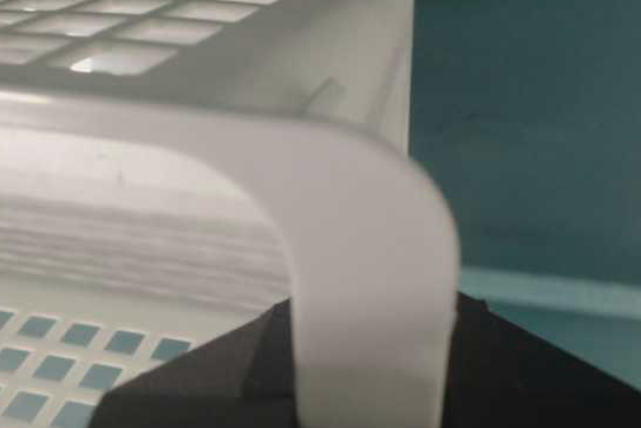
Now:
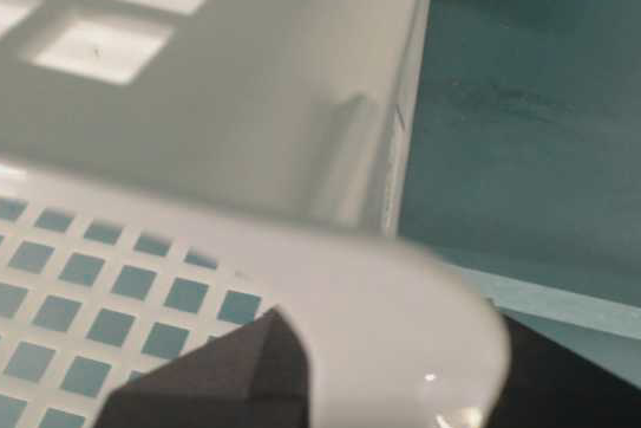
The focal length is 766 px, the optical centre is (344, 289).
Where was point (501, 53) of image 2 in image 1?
[477, 84]
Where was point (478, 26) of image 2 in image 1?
[456, 64]
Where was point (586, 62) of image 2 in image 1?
[547, 81]
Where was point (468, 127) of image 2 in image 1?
[460, 147]
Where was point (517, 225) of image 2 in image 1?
[514, 226]
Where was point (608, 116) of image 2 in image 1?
[573, 123]
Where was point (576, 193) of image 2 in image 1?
[559, 192]
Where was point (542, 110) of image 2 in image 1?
[518, 126]
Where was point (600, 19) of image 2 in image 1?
[552, 46]
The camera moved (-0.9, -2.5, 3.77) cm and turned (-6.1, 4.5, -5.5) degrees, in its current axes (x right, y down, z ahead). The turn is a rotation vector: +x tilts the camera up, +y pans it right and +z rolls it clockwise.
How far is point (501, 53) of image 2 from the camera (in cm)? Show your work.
Same point in image 1: (477, 84)
Lens distortion: small
Corrected for the turn = (477, 84) rotated by (6.1, -4.5, 5.5) degrees = (443, 8)
Shift in x = 443 - 501 = -58 px
Pixels from centre = 443 - 344 = 99 px
Depth = (focal length · move right - pixels from centre · move ahead) / shift = (766 · (-0.9) - 99 · 3.77) / (-58) = (-689.4 - 373.23) / (-58) = -1062.63 / (-58) = 18.3 cm
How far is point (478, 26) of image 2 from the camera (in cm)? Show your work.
Same point in image 1: (456, 64)
Lens distortion: small
Corrected for the turn = (456, 64) rotated by (6.1, -4.5, 5.5) degrees = (424, -16)
Shift in x = 424 - 478 = -54 px
Pixels from centre = 424 - 344 = 80 px
Depth = (focal length · move right - pixels from centre · move ahead) / shift = (766 · (-0.9) - 80 · 3.77) / (-54) = (-689.4 - 301.6) / (-54) = -991 / (-54) = 18.4 cm
